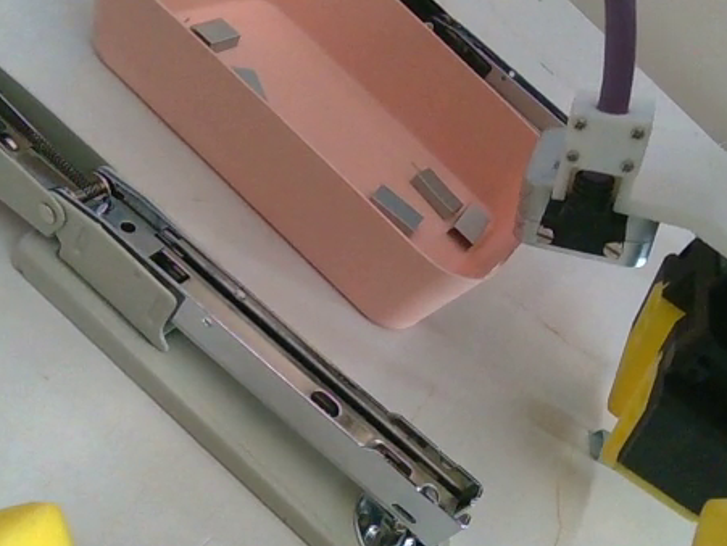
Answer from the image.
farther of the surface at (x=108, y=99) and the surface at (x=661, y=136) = surface at (x=108, y=99)
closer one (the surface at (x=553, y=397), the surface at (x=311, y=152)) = surface at (x=311, y=152)
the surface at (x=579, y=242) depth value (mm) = 182
